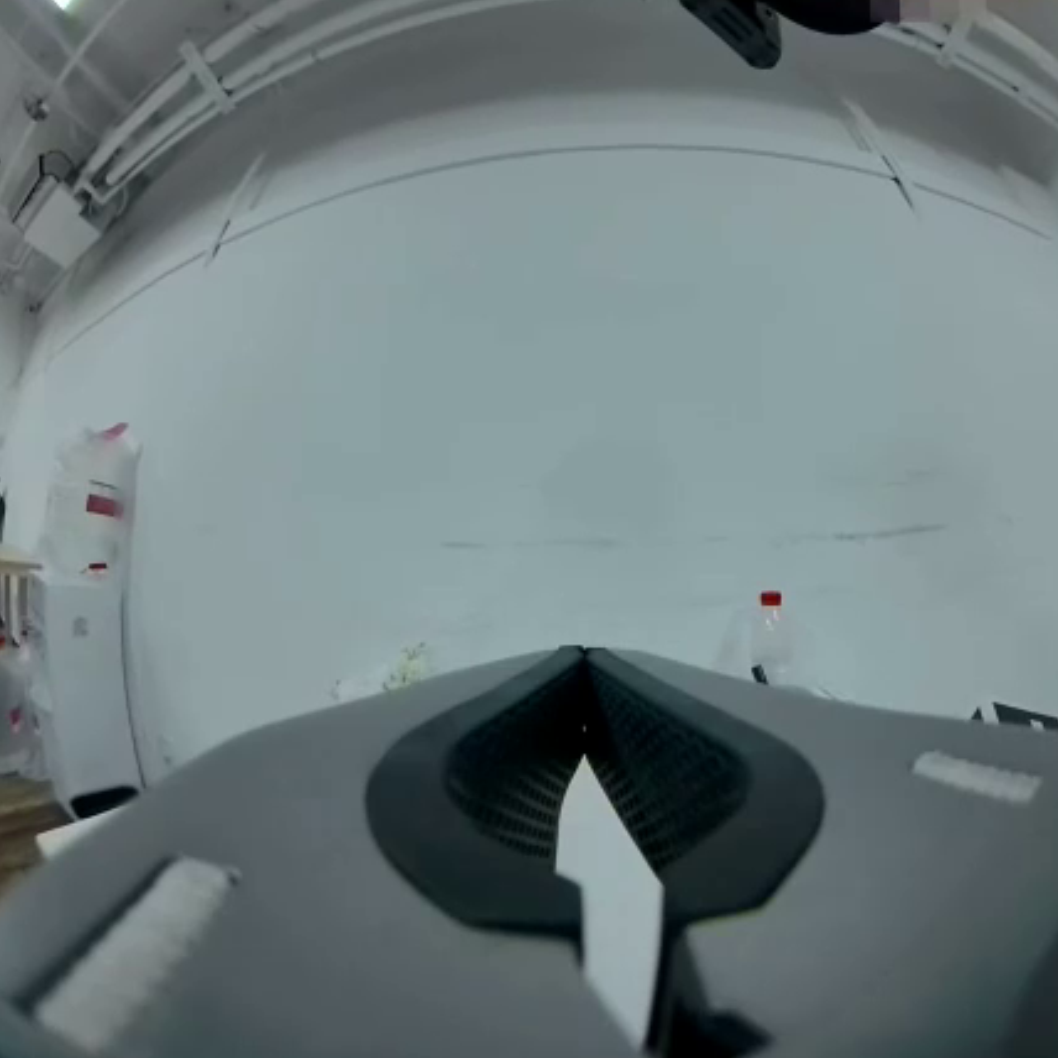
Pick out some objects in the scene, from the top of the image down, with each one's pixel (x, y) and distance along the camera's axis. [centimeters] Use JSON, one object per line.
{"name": "clear plastic bottle", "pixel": [760, 643], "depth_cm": 53.0}
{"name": "white plastic bag", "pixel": [414, 663], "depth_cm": 55.8}

